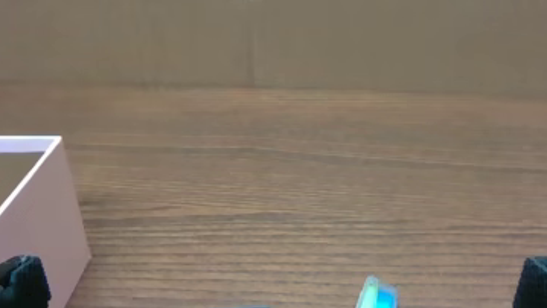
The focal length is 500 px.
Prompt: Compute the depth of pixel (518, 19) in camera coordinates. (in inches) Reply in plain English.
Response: The distance from the camera to pixel (518, 19) is 21.7 in.

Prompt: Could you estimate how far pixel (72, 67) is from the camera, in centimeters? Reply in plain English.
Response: Along the camera's viewing axis, pixel (72, 67) is 65.4 cm out.

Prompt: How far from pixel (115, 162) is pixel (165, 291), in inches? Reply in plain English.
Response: The estimated distance from pixel (115, 162) to pixel (165, 291) is 7.4 in.

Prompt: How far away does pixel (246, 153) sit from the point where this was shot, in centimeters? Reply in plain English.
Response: Looking through the camera, pixel (246, 153) is about 50.1 cm away.

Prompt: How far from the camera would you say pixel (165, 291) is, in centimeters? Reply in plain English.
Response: Measured from the camera, pixel (165, 291) is 34.8 cm away.

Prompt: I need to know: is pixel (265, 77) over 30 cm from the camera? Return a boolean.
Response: true

